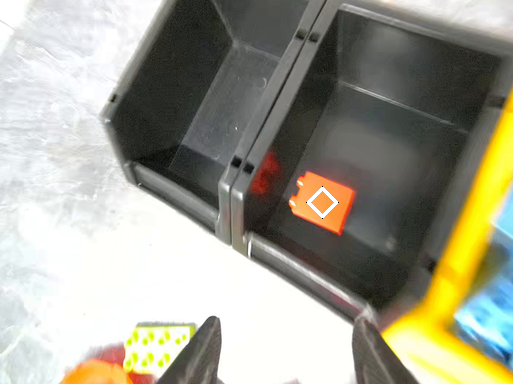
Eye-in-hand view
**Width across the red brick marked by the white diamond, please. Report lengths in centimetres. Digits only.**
4.0

